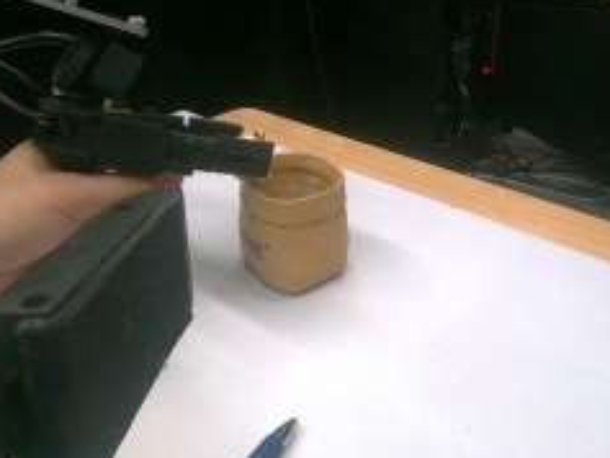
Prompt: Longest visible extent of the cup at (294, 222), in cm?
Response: 10.1 cm

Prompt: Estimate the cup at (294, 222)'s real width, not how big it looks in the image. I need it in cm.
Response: 7.2 cm

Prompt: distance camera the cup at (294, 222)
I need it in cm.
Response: 36.5 cm

